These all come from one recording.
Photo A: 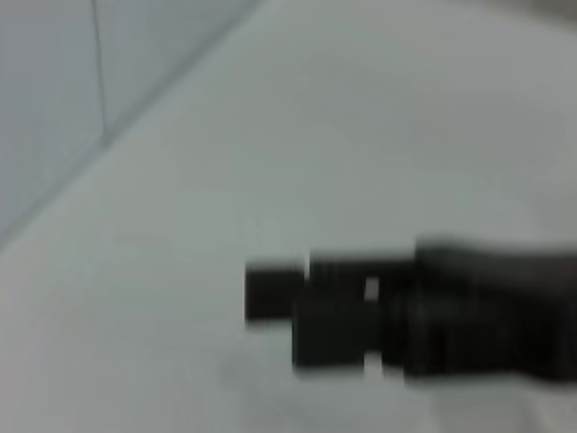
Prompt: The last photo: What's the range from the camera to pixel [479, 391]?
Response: 51.8 cm

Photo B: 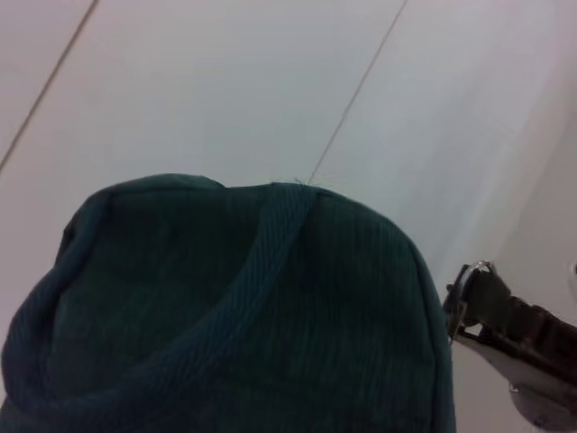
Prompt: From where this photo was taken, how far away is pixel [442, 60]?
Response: 81.3 cm

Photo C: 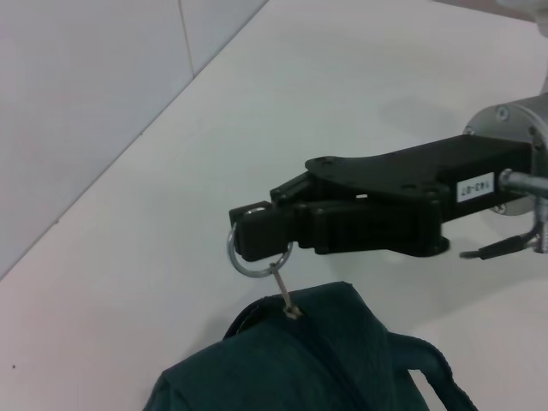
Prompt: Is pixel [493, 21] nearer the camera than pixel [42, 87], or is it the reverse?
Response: pixel [42, 87]

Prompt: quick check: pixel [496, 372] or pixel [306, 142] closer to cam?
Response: pixel [496, 372]

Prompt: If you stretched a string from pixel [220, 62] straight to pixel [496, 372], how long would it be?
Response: 43.9 cm

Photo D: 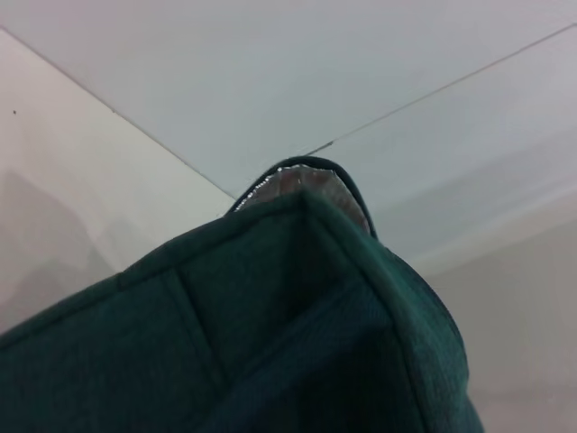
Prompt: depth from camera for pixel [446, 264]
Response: 133.0 cm

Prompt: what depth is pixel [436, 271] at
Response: 135.4 cm

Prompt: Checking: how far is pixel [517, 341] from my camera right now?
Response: 133.0 cm

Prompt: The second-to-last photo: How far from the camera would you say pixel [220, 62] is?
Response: 62.2 cm

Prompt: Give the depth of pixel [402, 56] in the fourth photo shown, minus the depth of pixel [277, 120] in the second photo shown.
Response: -9.5 cm

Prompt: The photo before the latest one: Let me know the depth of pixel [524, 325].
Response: 40.3 cm

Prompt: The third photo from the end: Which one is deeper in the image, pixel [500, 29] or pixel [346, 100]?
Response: pixel [500, 29]

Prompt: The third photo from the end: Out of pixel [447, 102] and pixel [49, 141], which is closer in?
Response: pixel [49, 141]

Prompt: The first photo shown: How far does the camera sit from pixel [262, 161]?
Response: 64.2 cm

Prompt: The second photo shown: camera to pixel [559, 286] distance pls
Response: 134.7 cm

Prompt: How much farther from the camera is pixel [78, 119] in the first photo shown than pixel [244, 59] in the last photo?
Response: 13.6 cm

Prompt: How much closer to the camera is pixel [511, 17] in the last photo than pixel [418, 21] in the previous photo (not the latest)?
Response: 16.6 cm

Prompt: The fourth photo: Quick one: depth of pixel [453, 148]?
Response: 72.4 cm

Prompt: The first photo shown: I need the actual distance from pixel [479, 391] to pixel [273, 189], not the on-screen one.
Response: 17.5 cm

